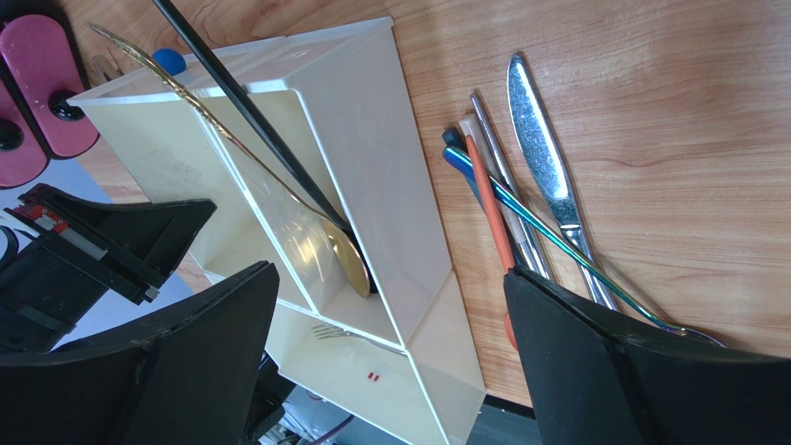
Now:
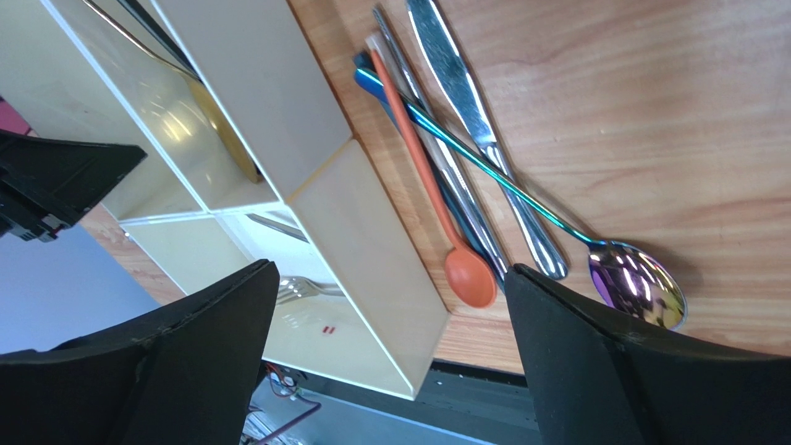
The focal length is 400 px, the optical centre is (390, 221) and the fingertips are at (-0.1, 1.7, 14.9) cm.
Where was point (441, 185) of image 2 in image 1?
[515, 252]
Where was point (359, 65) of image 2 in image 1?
[449, 142]
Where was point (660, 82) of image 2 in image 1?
[770, 203]
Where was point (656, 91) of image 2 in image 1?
[763, 210]
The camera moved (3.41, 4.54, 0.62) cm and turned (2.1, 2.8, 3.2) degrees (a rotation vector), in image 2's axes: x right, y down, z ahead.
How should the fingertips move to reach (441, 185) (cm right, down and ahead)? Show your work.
Match in image 1: (515, 252)
Lens distortion: small
Without the rotation = (515, 252) rotated by (-2.1, -2.8, -3.2) degrees = (496, 260)
Disparity in y = 260 - 185 = 75 px
Pixels from centre = 260 - 221 = 39 px
Depth = (focal length · move down - pixels from centre · move ahead) / disparity = (400 · 4.54 - 39 · 0.62) / 75 = (1816 - 24.18) / 75 = 1791.82 / 75 = 23.9 cm
Right of the camera = (x - centre x) · depth / focal length = (441 - 390) · 23.9 / 400 = 3.0 cm
Down from the camera = (y - centre y) · depth / focal length = (185 - 221) · 23.9 / 400 = -2.2 cm
From the fingertips = (right, down, depth) - fingertips = (3.0, -2.2, 23.9) - (-0.1, 1.7, 14.9) = (3.1, -3.9, 9.0) cm
Is that point where the fingertips would close? no
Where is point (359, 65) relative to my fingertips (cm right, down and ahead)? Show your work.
Match in image 1: (449, 142)
Lens distortion: small
Without the rotation = (449, 142) rotated by (-2.1, -2.8, -3.2) degrees = (425, 155)
Disparity in y = 155 - 65 = 90 px
Pixels from centre = 155 - 221 = -66 px
Depth = (focal length · move down - pixels from centre · move ahead) / disparity = (400 · 4.54 - (-66) · 0.62) / 90 = (1816 - (-40.92)) / 90 = 1856.92 / 90 = 20.6 cm
Right of the camera = (x - centre x) · depth / focal length = (359 - 390) · 20.6 / 400 = -1.6 cm
Down from the camera = (y - centre y) · depth / focal length = (65 - 221) · 20.6 / 400 = -8.0 cm
From the fingertips = (right, down, depth) - fingertips = (-1.6, -8.0, 20.6) - (-0.1, 1.7, 14.9) = (-1.5, -9.7, 5.7) cm
Is that point where the fingertips would close? no
